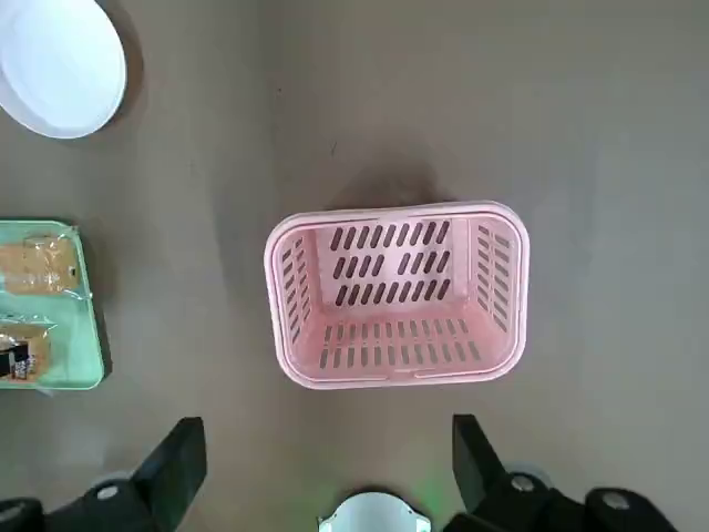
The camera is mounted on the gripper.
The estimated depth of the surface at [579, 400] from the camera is 64.6 centimeters.
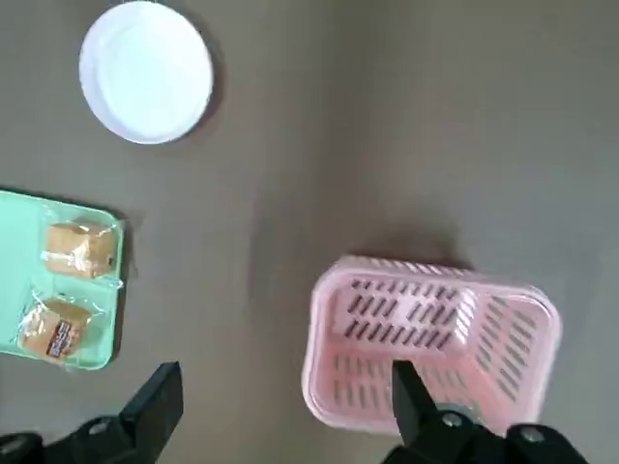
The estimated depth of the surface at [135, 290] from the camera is 58.7 centimeters.
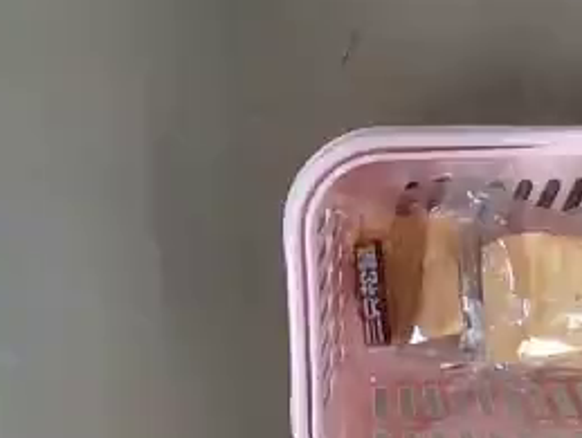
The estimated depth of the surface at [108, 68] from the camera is 57.1 centimeters.
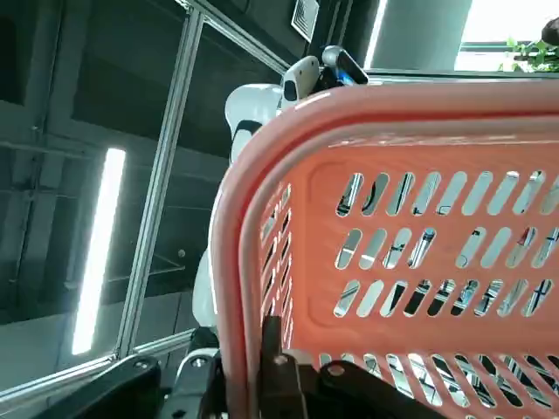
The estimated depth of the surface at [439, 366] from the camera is 25.3 centimeters.
